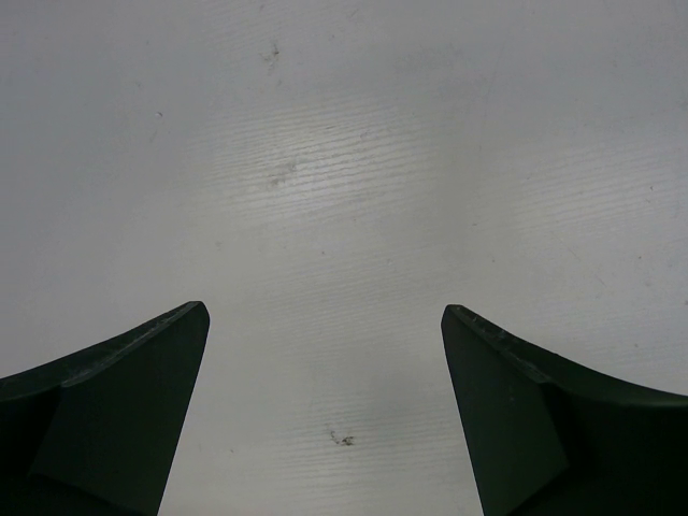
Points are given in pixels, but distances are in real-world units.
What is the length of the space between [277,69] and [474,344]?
25.1cm

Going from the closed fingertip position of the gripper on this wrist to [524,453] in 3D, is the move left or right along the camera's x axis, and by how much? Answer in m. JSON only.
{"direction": "right", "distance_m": 0.043}

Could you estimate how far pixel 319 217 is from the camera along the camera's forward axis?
290 millimetres

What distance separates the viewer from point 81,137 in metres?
0.315

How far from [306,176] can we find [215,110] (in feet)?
0.274

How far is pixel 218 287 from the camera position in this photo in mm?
301

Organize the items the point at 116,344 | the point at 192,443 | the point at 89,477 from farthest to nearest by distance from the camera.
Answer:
the point at 192,443, the point at 116,344, the point at 89,477

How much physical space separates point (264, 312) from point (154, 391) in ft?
0.616

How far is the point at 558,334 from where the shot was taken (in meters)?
0.269

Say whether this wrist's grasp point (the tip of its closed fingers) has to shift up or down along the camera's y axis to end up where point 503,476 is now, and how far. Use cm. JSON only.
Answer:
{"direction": "down", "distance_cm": 3.2}

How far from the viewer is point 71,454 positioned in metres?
0.076

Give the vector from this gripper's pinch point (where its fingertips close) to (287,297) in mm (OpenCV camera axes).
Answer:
(-31, 6, 145)

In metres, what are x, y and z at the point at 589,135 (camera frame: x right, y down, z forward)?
(0.159, -0.082, 0.264)

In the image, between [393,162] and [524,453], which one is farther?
[393,162]

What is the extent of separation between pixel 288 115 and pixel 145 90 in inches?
4.39

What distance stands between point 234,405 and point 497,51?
301 millimetres

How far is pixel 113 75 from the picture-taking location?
311 millimetres

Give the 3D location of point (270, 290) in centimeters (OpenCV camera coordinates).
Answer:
(-4.9, 1.8, 29.6)

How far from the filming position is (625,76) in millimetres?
261

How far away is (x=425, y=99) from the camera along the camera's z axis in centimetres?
27.9

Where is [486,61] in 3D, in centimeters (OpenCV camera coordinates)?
(9.6, -13.3, 27.3)

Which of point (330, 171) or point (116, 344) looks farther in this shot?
point (330, 171)

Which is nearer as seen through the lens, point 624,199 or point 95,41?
point 624,199

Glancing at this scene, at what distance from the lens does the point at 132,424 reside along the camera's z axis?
0.321ft

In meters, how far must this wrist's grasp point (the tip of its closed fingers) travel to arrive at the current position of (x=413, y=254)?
0.145

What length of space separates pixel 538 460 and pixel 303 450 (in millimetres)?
243

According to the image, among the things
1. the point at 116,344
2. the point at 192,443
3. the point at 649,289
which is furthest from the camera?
the point at 192,443
